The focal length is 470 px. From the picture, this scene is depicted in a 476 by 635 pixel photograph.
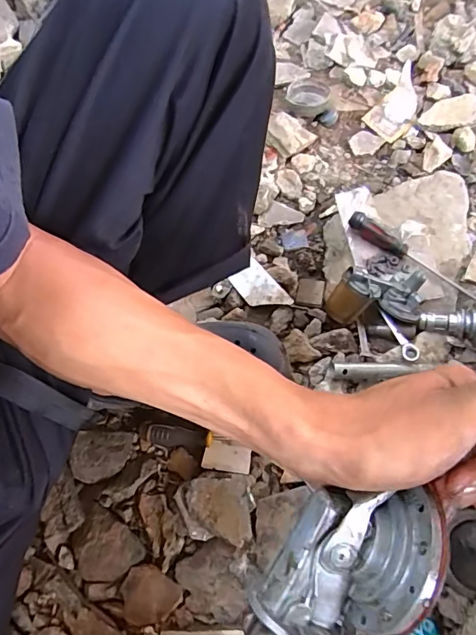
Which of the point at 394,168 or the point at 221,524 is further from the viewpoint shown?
the point at 394,168

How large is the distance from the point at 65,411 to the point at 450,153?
0.734m

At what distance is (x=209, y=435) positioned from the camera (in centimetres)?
60.4

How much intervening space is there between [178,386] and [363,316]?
1.495 feet

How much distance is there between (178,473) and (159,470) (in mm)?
26

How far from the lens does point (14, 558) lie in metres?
0.391

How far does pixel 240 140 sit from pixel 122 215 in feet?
0.379

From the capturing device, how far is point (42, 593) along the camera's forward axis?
57.9 centimetres

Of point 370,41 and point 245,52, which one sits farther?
point 370,41

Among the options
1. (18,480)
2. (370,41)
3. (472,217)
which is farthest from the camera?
(370,41)

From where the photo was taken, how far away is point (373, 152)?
80.7 cm

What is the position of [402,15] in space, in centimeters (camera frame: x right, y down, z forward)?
(31.6, -58.0, 89.7)

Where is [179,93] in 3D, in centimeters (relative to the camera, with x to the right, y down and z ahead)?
(-3.6, -13.9, 28.9)

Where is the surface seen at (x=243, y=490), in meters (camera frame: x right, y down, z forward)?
(0.007, 0.221, 0.599)

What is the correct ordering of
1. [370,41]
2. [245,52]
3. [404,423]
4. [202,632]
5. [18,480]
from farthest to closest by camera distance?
[370,41], [202,632], [18,480], [245,52], [404,423]

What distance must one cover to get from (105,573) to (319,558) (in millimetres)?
453

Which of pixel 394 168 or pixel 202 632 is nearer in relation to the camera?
pixel 202 632

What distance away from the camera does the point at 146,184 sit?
1.112 ft

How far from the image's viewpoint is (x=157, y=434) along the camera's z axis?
61.5 cm

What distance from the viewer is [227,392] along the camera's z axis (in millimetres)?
252

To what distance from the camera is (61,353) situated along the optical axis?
0.942 feet

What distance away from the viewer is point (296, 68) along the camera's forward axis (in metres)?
0.876

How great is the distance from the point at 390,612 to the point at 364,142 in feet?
2.497
